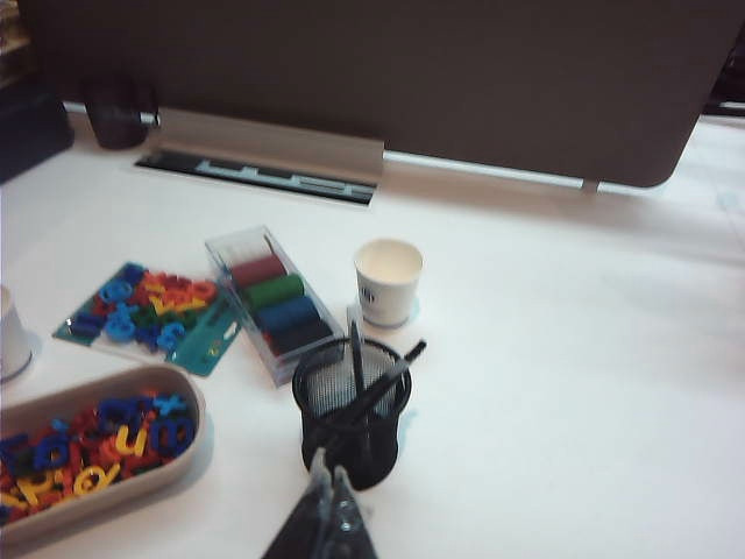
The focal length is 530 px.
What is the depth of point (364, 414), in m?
0.42
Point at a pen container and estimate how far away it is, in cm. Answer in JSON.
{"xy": [350, 411], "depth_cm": 42.2}
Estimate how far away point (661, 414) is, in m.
0.51
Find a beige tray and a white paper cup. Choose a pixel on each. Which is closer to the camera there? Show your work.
Beige tray: at (175, 454), depth ≈ 43.4 cm
White paper cup: at (387, 281), depth ≈ 54.3 cm
Compare the depths: 43.4 < 54.3
Closer to the camera: beige tray
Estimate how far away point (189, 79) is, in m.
0.83
